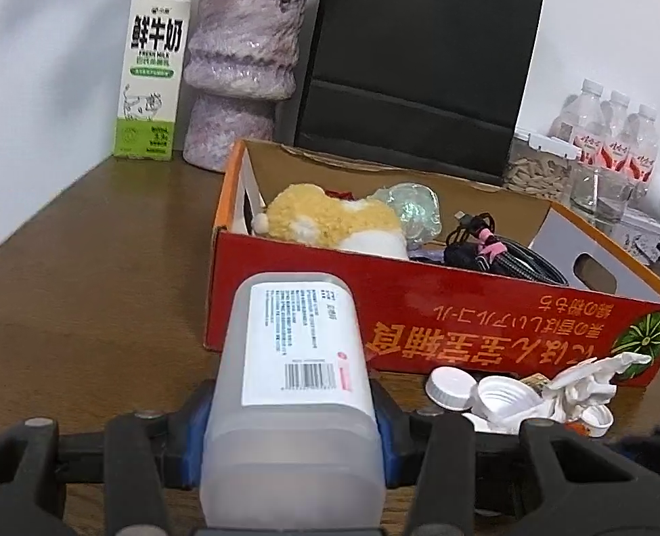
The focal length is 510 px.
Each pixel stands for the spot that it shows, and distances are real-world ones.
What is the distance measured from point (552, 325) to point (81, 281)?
30.0cm

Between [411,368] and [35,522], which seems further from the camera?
[411,368]

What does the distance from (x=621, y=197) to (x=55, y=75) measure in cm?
84.7

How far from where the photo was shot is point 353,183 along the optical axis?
18.53 inches

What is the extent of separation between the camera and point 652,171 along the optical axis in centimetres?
69.2

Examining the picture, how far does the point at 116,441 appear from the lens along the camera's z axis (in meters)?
0.086

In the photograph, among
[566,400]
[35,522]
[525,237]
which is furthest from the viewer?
[525,237]

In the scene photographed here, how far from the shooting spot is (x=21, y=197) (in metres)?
0.686

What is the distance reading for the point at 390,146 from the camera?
587mm

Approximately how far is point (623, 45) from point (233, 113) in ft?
2.014

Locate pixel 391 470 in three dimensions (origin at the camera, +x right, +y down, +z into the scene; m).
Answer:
(0.014, 0.044, 0.103)

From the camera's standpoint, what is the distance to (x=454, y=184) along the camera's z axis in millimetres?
480

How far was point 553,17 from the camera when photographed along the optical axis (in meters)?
0.632

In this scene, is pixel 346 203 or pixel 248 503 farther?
pixel 346 203

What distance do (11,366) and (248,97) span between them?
411mm

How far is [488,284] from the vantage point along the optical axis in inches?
10.36

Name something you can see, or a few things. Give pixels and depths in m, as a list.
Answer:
- brown wooden table (58, 300): 0.278 m
- barcode label (293, 380): 0.115 m

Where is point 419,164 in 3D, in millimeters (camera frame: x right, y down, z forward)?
(109, -124, 598)
